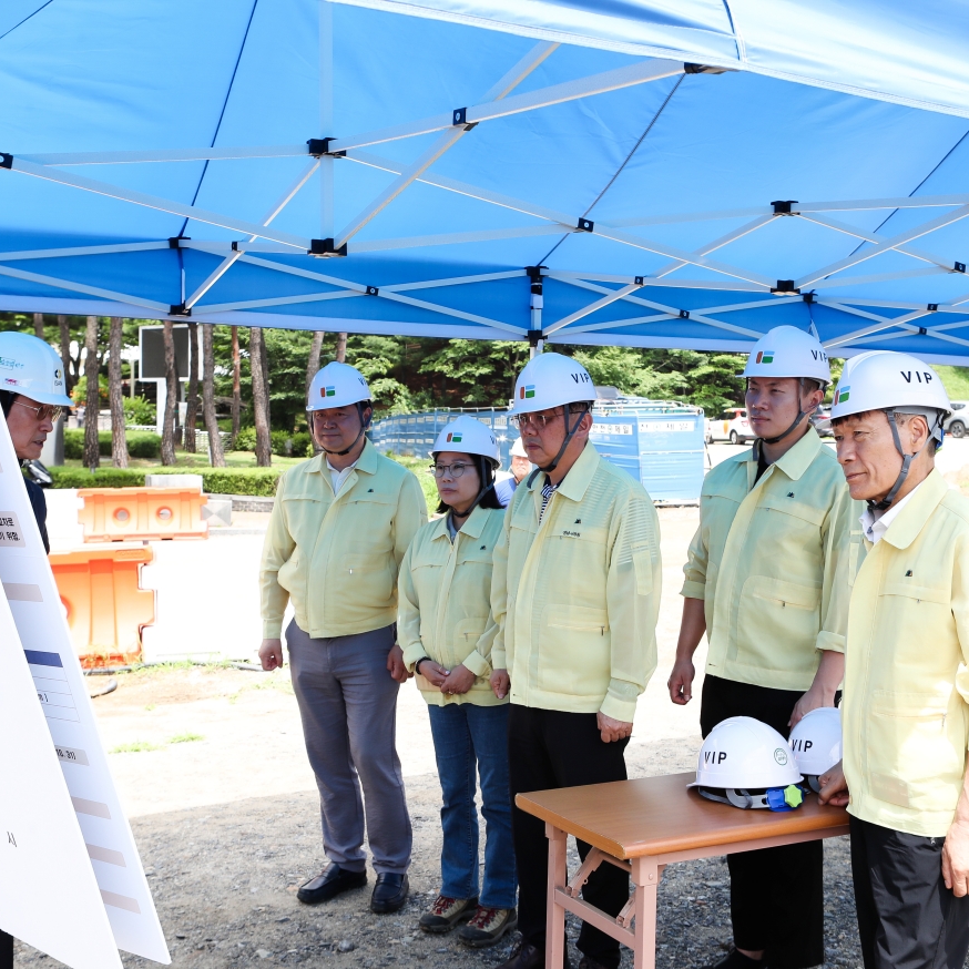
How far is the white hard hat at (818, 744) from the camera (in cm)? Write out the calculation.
Endpoints: (817, 708), (817, 791)
Actual size ≈ 23.2 cm
Apparent size = 791 − 708 = 83 px
Focal length ≈ 1070 px
Distance = focal length × actual size / apparent size = 1070 × 23.2 / 83 = 299.1 cm
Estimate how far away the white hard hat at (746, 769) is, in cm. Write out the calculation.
Endpoints: (694, 781), (801, 781)
Actual size ≈ 29.1 cm
Apparent size = 801 − 694 = 107 px
Distance = focal length × actual size / apparent size = 1070 × 29.1 / 107 = 291.0 cm
